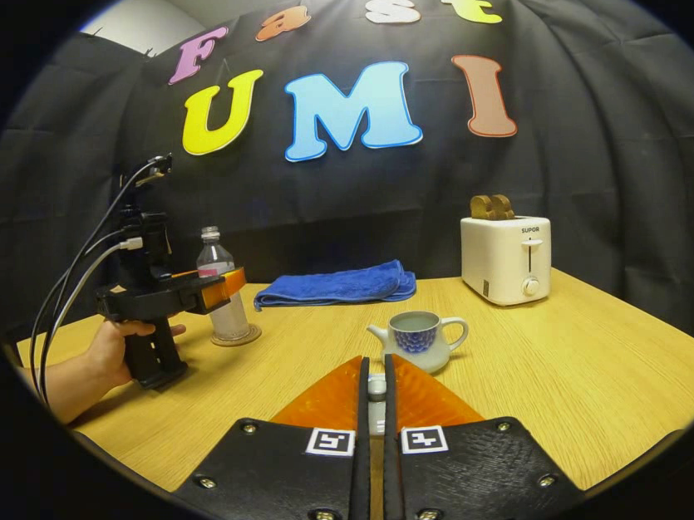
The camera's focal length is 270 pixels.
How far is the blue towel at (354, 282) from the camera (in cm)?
61.6
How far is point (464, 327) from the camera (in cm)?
28.6
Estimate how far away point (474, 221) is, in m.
0.509
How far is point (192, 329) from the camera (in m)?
0.407
